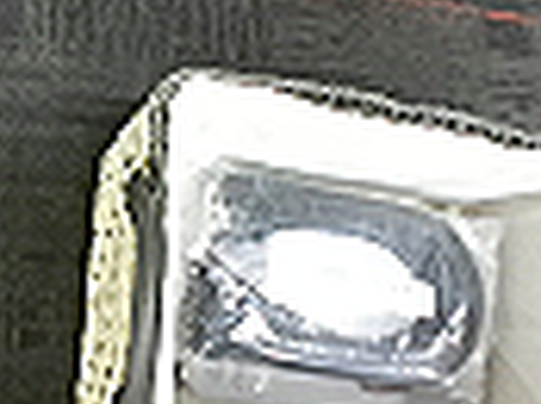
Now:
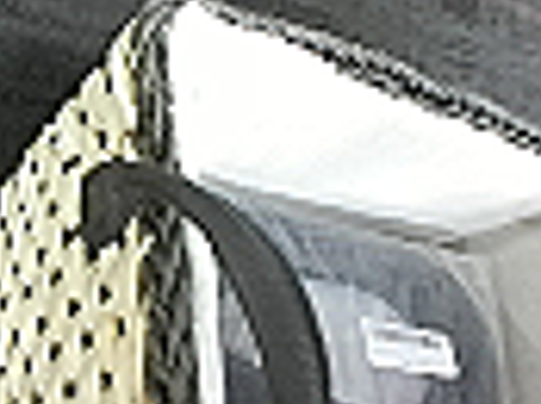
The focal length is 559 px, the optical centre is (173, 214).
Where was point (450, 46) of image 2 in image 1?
[501, 81]
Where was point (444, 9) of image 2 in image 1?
[490, 47]
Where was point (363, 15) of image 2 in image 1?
[399, 67]
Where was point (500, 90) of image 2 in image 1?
out of view
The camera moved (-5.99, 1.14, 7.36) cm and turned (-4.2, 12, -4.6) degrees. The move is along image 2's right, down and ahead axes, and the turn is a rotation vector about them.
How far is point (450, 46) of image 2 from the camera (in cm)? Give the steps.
Same point in image 1: (501, 81)
Lens distortion: small
Corrected for the turn = (501, 81) rotated by (4.2, -12, 4.6) degrees = (373, 72)
Parallax in x = 373 - 450 = -77 px
Pixels from centre = 373 - 173 = 200 px
Depth = (focal length * move right - pixels from centre * move ahead) / parallax = (559 * (-5.99) - 200 * 7.36) / (-77) = (-3348.41 - 1472) / (-77) = -4820.41 / (-77) = 62.6 cm
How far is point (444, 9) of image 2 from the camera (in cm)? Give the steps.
Same point in image 1: (490, 47)
Lens distortion: small
Corrected for the turn = (490, 47) rotated by (4.2, -12, 4.6) degrees = (368, 39)
Parallax in x = 368 - 444 = -76 px
Pixels from centre = 368 - 173 = 195 px
Depth = (focal length * move right - pixels from centre * move ahead) / parallax = (559 * (-5.99) - 195 * 7.36) / (-76) = (-3348.41 - 1435.2) / (-76) = -4783.61 / (-76) = 62.9 cm
